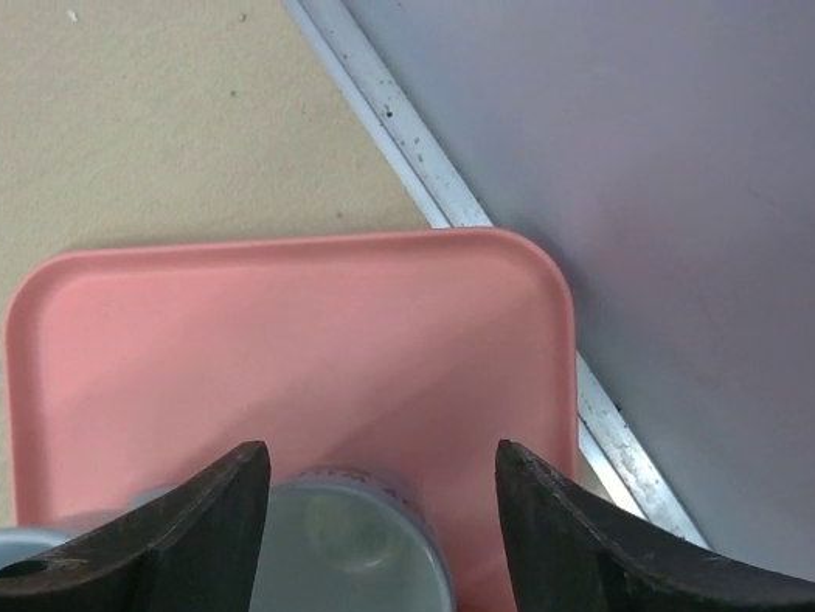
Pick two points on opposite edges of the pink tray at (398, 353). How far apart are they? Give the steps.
Physical size ≈ 22.0 cm
Edge pixels: (11, 424), (575, 424)
Apparent size = 575 - 11 = 564 px
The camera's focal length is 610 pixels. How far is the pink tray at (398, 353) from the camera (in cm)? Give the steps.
Depth = focal length * physical size / apparent size = 610 * 22.0 / 564 = 23.8 cm
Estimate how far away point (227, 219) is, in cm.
24.4
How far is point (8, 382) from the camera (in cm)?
23.8
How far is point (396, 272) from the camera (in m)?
0.236
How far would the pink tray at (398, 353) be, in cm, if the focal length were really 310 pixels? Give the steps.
Depth = focal length * physical size / apparent size = 310 * 22.0 / 564 = 12.1 cm
